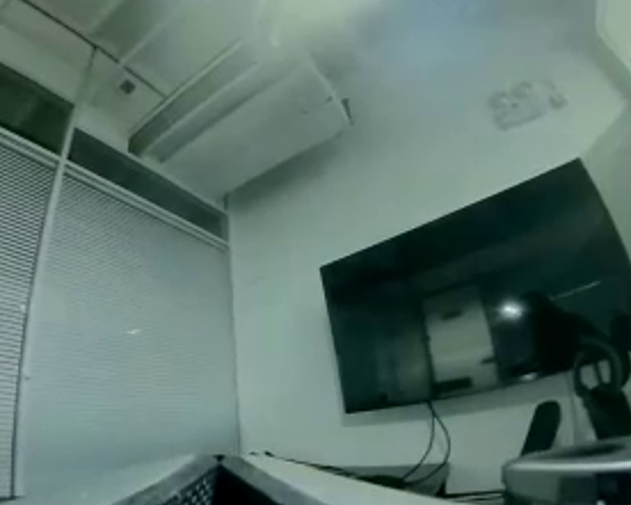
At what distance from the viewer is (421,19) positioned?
2291 millimetres

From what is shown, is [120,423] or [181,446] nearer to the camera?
[120,423]

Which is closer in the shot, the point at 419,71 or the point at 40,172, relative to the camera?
the point at 40,172

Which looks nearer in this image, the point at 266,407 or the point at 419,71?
the point at 266,407

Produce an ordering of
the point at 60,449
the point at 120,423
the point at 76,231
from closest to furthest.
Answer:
the point at 60,449 → the point at 120,423 → the point at 76,231

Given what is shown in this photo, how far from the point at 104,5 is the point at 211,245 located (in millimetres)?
1762

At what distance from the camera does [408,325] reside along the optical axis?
150.1 cm

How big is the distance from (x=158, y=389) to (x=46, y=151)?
131.0cm

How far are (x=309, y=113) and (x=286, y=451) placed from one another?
190.3 centimetres

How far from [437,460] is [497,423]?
0.973 ft

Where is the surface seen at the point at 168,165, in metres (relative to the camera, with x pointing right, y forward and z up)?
(-0.940, 2.098, 0.593)

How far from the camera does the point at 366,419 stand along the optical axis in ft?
5.372

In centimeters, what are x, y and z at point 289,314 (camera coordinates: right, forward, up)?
(-15.0, 206.0, -37.0)

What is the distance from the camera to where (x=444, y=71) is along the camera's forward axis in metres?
2.242

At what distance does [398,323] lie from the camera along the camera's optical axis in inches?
60.02

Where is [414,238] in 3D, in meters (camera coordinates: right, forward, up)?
(0.446, 1.597, 0.063)

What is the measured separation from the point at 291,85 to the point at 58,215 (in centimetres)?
135.9

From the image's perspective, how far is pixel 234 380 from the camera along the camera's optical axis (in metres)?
2.016

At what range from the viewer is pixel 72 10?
5.294 feet

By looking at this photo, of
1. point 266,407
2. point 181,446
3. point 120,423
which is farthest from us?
point 266,407

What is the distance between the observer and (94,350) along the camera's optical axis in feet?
4.070

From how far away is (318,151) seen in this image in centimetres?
245.9

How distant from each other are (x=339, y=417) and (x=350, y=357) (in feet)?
1.233
